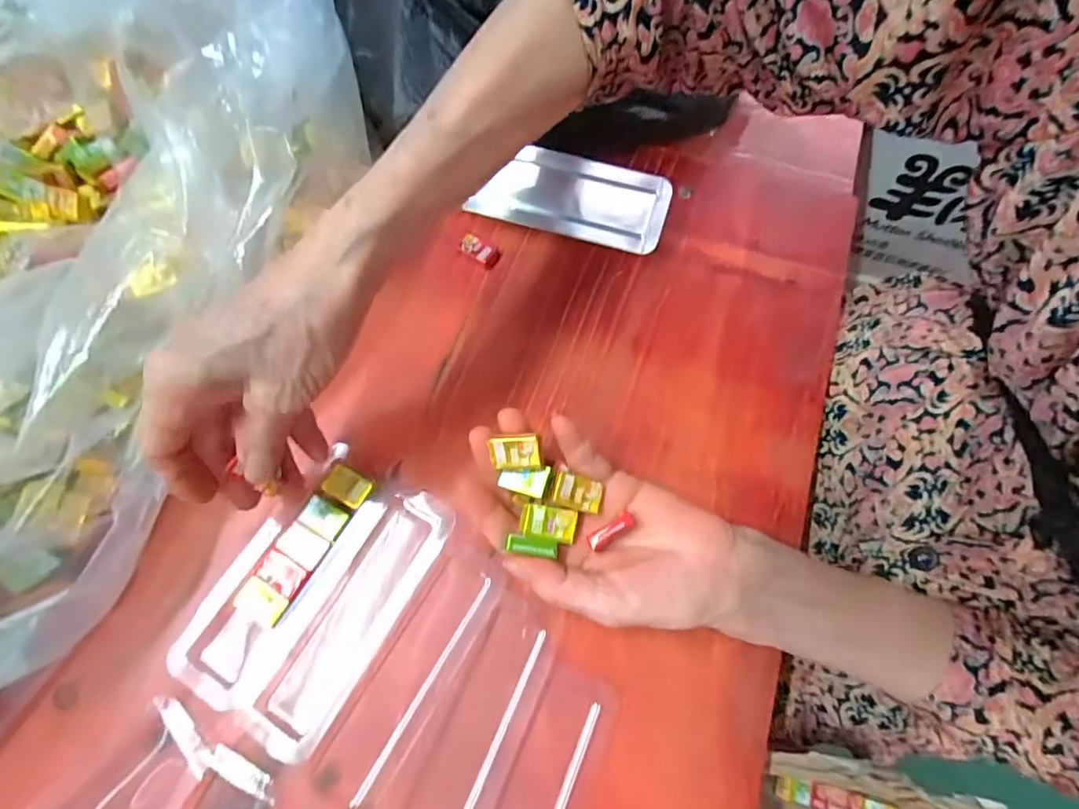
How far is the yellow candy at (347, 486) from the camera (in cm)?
29.8
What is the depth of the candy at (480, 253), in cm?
36.3
